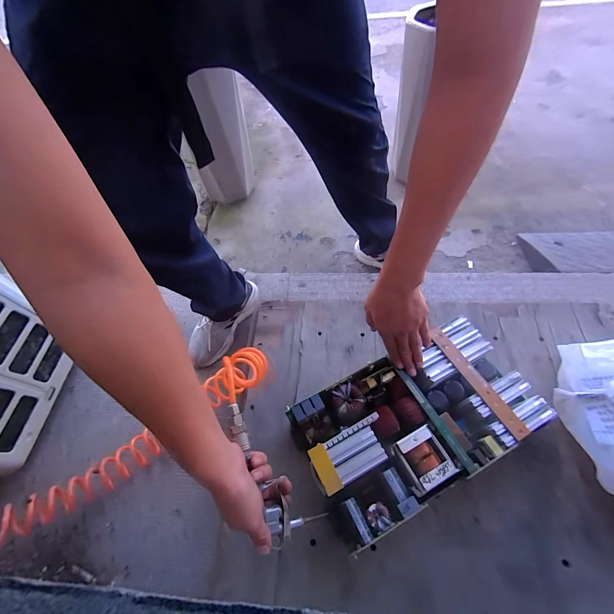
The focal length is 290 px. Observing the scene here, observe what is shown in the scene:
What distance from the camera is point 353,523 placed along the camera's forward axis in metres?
0.385

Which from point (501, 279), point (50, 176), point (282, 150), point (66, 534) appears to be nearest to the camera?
point (50, 176)

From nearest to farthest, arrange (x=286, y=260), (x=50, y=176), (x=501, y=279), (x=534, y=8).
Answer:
(x=50, y=176) < (x=534, y=8) < (x=501, y=279) < (x=286, y=260)

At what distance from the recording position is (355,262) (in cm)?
106.4

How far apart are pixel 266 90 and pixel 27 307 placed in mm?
682

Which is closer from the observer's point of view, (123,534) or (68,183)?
(68,183)

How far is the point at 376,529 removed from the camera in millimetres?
384

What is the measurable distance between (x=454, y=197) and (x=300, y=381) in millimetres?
435

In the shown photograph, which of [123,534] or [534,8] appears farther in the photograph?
[123,534]

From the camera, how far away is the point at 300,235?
115.7 cm

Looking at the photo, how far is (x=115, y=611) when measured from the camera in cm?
10.2

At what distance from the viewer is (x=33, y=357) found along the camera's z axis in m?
0.668

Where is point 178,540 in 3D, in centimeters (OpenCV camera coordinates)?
(-26.2, 47.5, 58.7)

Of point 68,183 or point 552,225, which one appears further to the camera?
point 552,225

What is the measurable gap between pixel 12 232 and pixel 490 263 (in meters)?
1.237

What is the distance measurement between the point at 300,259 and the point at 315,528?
0.822 metres

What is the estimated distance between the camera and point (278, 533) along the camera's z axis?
1.260 feet

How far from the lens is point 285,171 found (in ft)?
4.746

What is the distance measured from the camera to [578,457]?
50.3 centimetres

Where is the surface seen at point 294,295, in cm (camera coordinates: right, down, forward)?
(-3.8, -3.5, 88.3)

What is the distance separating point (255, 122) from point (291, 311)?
59.77 inches

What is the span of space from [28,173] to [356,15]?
21.86 inches

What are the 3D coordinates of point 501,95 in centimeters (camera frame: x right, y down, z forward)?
(17.0, -18.5, 25.3)
